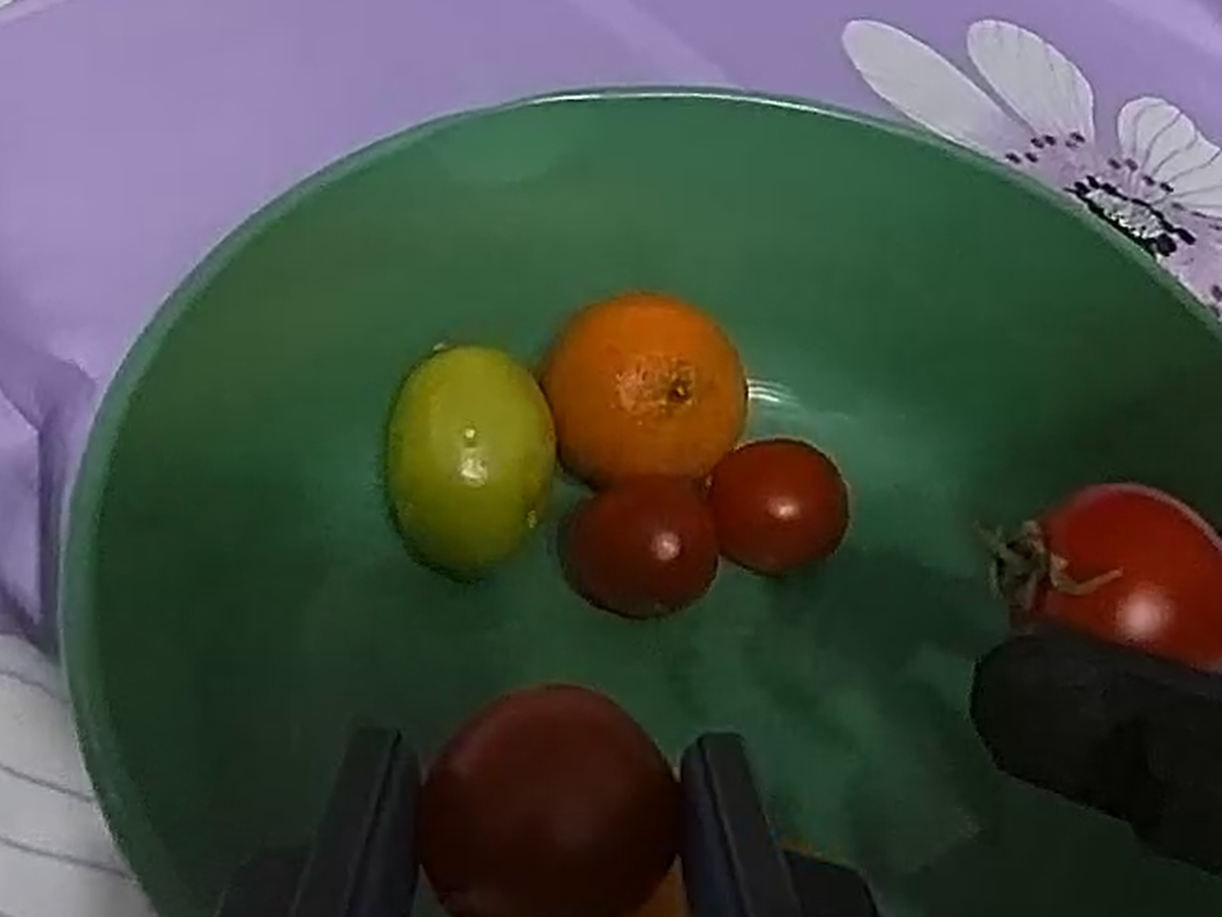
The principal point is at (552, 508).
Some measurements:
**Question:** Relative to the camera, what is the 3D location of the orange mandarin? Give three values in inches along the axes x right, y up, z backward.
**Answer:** (0.6, 0.7, -9.1)

